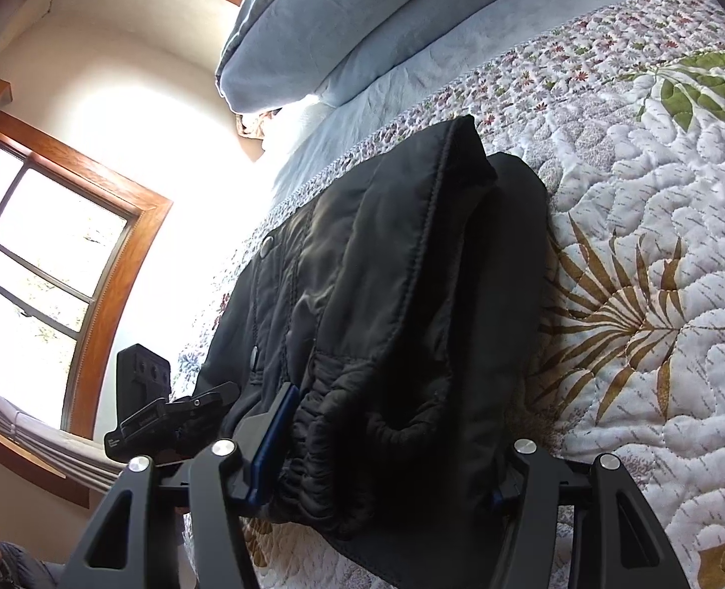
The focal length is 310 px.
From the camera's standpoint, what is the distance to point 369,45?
0.467 metres

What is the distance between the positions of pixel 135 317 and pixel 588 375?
5.851 ft

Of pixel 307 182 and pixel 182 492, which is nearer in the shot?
pixel 182 492

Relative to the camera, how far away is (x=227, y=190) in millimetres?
1733

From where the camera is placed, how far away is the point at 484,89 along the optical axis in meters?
0.237

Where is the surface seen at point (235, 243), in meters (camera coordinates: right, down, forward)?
(-0.350, -0.143, 0.789)

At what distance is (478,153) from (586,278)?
0.069 meters

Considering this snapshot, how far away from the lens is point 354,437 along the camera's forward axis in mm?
83

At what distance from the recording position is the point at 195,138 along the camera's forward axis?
158.8 centimetres

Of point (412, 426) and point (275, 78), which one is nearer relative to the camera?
point (412, 426)

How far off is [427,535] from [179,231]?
1.864 m

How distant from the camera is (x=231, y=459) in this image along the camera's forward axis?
0.221 feet

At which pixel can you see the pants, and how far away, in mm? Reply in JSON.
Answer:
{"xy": [399, 293], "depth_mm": 88}

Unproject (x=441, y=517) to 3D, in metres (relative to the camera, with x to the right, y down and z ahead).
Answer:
(0.025, 0.072, 0.078)

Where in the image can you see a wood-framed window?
[49,267]

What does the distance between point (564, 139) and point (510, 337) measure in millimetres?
141

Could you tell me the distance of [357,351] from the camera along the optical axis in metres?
0.088

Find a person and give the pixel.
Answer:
(4, 567)

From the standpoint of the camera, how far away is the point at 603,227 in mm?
104

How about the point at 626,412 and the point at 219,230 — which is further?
the point at 219,230
